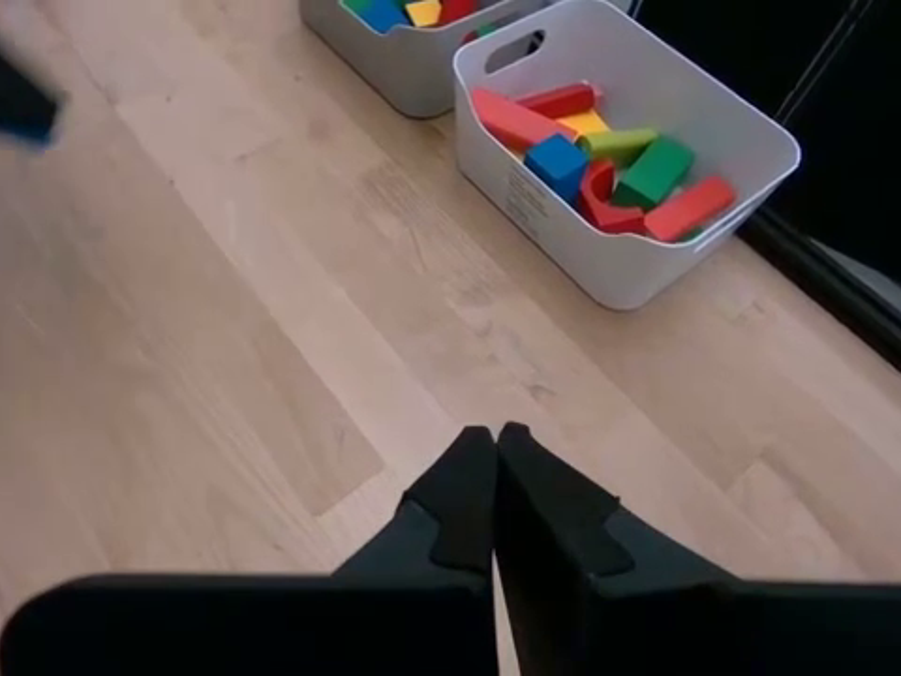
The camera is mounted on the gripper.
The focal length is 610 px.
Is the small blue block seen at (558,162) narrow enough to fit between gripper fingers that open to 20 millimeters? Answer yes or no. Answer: No.
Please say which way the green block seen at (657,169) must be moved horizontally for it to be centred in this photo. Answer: Left.
